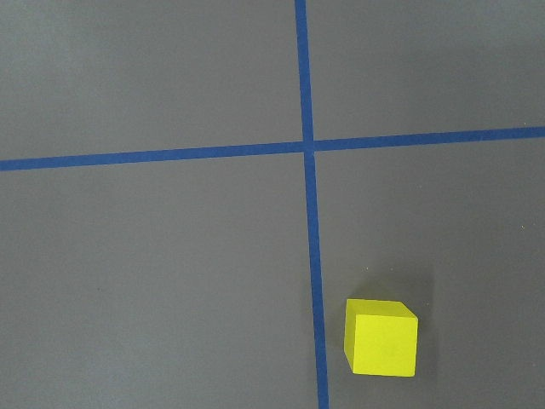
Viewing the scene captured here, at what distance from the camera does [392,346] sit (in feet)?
1.05

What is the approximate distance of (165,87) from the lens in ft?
1.22

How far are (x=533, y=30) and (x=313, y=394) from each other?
395 millimetres

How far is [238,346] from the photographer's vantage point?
14.79 inches

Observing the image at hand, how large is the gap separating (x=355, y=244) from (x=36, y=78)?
34.0cm

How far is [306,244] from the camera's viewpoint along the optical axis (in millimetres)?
371

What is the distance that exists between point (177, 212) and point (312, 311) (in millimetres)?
158

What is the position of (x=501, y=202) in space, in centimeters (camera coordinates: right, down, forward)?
(21.2, -0.4, 36.5)

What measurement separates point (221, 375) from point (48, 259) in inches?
7.87

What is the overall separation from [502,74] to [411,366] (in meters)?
0.27

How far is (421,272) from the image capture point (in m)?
0.37

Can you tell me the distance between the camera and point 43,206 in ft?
1.24

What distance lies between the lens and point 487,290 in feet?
1.21

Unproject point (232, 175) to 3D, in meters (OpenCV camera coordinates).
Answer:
(-0.037, -0.028, 0.371)

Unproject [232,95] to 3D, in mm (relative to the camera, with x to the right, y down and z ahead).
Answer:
(-38, -103, 369)

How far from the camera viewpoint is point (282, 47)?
0.37 metres

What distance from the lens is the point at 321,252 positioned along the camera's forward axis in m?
0.37

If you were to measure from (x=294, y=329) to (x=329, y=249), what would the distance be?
8.3 centimetres
